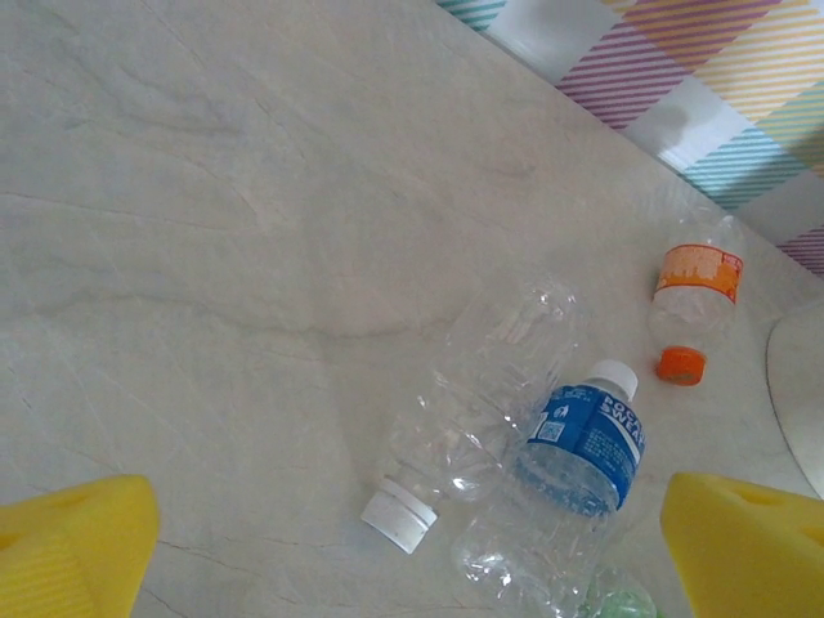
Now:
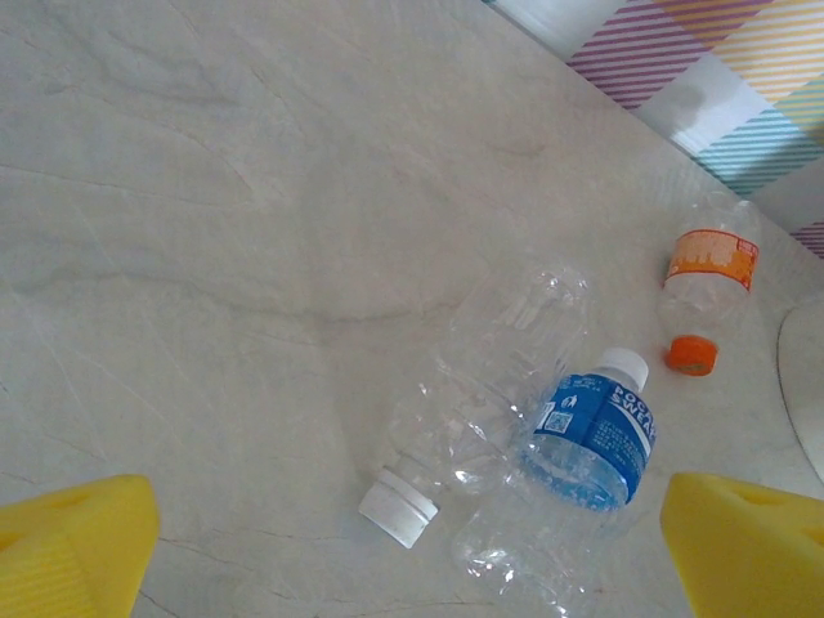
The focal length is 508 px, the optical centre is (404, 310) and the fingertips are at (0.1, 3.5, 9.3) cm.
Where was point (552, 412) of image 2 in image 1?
[545, 422]
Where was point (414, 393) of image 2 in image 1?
[413, 405]
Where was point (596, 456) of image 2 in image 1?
[588, 463]
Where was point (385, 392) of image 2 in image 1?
[386, 404]
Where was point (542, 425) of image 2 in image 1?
[536, 434]
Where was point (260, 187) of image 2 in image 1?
[265, 211]
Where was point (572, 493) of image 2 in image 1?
[565, 499]
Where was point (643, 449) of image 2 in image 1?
[632, 457]
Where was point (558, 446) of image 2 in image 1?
[551, 454]
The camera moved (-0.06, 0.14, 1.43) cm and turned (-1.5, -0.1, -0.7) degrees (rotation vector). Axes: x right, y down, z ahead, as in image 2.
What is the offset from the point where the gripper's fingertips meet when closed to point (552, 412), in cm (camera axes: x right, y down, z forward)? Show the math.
Match in image 1: (545, 422)
Lens distortion: small
Without the rotation = (545, 422) rotated by (1.5, 0.1, 0.7) degrees = (544, 410)
Parallax in x = 544 - 552 = -8 px, too small to triangulate
Estimated depth ≈ 26.7 cm
Right of the camera = (x - centre x) * depth / focal length = (552 - 404) * 26.7 / 508 = 7.8 cm
Down from the camera = (y - centre y) * depth / focal length = (412 - 310) * 26.7 / 508 = 5.4 cm
From the fingertips = (right, down, depth) - fingertips = (7.8, 5.4, 26.7) - (0.1, 3.5, 9.3) = (7.7, 1.9, 17.4) cm
Would the fingertips close on that exact spot? no
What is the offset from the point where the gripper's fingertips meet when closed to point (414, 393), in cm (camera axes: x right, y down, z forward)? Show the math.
Match in image 1: (413, 405)
Lens distortion: small
Without the rotation = (413, 405) rotated by (1.5, 0.1, 0.7) degrees = (413, 391)
Parallax in y = 391 - 393 = -2 px, too small to triangulate
Estimated depth ≈ 27.6 cm
Right of the camera = (x - centre x) * depth / focal length = (414 - 404) * 27.6 / 508 = 0.5 cm
Down from the camera = (y - centre y) * depth / focal length = (393 - 310) * 27.6 / 508 = 4.5 cm
From the fingertips = (right, down, depth) - fingertips = (0.5, 4.5, 27.6) - (0.1, 3.5, 9.3) = (0.4, 1.0, 18.3) cm
Would the fingertips close on that exact spot? no
